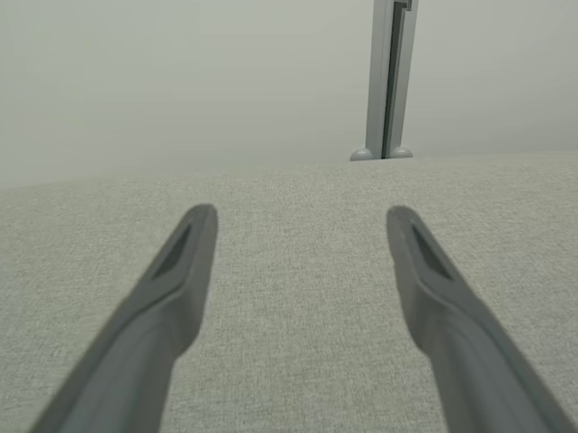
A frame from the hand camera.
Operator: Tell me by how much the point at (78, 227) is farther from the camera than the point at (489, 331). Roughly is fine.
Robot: About 31 cm further away.
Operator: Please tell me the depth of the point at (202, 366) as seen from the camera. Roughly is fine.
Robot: 24 cm.
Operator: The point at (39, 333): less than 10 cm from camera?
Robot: No
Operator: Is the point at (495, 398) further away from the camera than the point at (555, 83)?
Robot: No
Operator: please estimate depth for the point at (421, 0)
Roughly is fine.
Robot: The camera is 64 cm from the point at (421, 0).
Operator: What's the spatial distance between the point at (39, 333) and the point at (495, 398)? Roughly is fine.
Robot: roughly 28 cm
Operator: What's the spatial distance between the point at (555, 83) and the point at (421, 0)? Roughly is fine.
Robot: Estimated: 28 cm.
